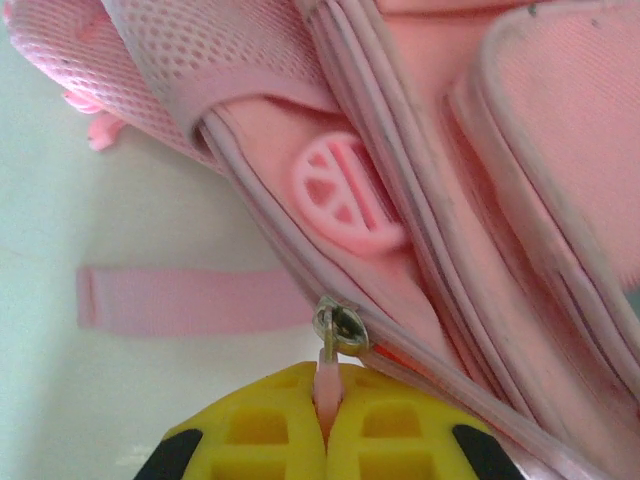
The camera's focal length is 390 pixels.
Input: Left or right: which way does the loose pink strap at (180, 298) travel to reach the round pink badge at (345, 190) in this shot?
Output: right
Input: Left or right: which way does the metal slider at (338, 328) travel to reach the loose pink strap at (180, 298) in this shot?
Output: left
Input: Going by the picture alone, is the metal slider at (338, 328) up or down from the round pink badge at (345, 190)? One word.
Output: down
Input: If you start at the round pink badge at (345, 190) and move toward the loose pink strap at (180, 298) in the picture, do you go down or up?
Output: down
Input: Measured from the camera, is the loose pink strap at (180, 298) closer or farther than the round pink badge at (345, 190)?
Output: farther
